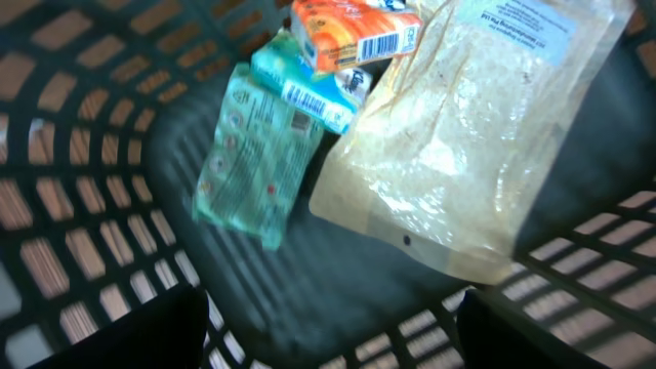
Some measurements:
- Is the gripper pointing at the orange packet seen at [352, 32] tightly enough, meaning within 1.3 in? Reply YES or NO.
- NO
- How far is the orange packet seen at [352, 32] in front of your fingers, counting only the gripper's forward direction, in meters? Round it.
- About 0.15 m
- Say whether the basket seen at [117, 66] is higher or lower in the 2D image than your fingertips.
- Higher
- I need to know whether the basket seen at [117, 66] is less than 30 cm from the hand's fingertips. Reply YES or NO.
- YES
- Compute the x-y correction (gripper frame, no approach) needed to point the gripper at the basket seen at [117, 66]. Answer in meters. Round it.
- Left by 0.12 m, up by 0.05 m
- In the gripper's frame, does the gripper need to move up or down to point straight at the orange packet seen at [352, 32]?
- Up
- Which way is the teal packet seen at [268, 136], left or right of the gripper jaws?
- Left
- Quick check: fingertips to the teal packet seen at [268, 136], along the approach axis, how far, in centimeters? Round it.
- About 16 cm
